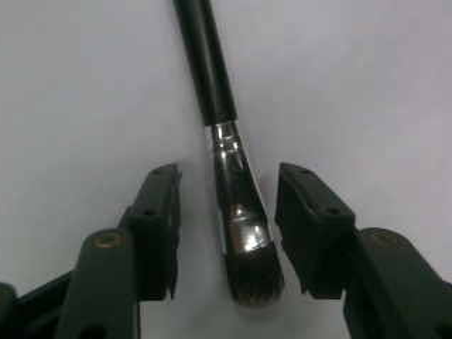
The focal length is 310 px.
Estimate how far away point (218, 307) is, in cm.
12.1
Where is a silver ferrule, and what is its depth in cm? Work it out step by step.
Pixel: (247, 236)
Edges: (219, 125), (250, 250)
Apparent span = sqrt((250 - 219)**2 + (250 - 125)**2) = 129 px
Actual span ~ 3.7 cm
Distance = focal length * actual span / apparent span = 310 * 3.7 / 129 = 8.9 cm
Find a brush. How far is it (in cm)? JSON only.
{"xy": [254, 271], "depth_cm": 9.1}
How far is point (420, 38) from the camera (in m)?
0.12
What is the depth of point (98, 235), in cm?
6.7
